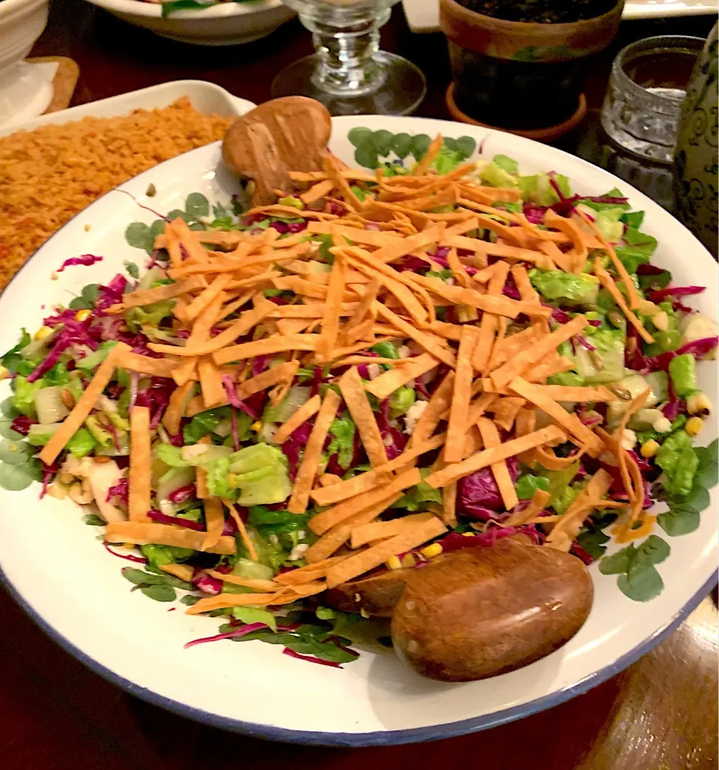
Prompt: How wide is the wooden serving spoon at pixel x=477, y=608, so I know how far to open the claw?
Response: approximately 57 millimetres

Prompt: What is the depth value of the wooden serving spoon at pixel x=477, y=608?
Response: approximately 435 millimetres

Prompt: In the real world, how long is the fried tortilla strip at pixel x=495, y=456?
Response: approximately 72 millimetres

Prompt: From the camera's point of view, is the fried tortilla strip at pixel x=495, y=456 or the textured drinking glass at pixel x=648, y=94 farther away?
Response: the textured drinking glass

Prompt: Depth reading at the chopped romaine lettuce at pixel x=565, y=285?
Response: approximately 549 millimetres

